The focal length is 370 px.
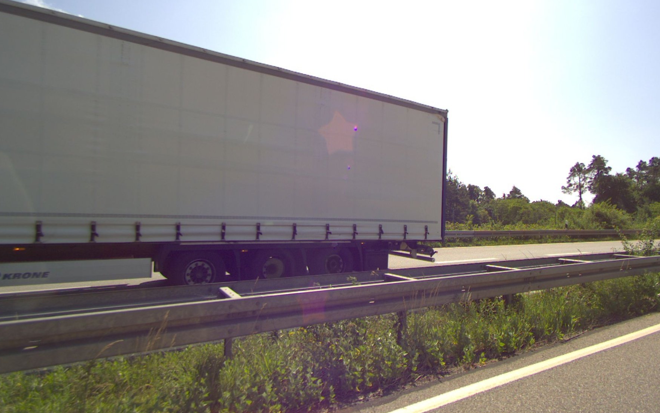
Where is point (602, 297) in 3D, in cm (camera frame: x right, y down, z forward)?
(441, 141, 584)

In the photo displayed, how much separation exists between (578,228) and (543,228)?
242cm

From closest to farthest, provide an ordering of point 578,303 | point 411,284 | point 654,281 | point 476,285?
point 411,284, point 476,285, point 578,303, point 654,281

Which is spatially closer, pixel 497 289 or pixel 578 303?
pixel 497 289

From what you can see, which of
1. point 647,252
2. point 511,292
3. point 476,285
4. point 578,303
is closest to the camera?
point 476,285

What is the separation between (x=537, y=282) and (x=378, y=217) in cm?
345

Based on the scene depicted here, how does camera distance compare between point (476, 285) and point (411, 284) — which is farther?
point (476, 285)

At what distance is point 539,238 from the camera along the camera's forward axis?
67.9 ft

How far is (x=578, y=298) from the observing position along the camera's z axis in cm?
575

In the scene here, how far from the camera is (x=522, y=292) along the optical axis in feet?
16.0

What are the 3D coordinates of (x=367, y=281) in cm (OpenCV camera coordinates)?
(46, 88, 451)

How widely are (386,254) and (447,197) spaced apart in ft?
7.57

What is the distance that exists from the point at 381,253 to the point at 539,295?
329 centimetres

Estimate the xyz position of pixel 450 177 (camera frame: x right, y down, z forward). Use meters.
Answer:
(3.01, -0.69, 9.09)

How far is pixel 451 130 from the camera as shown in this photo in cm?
910

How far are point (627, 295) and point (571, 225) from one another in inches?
815

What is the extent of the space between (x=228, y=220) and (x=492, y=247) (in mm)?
13937

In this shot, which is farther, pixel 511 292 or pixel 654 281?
pixel 654 281

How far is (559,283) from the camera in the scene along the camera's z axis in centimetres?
538

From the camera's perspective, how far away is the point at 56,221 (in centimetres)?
511

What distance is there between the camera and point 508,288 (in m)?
4.72

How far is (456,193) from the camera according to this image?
9149 millimetres

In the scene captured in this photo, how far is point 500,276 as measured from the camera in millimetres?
4617
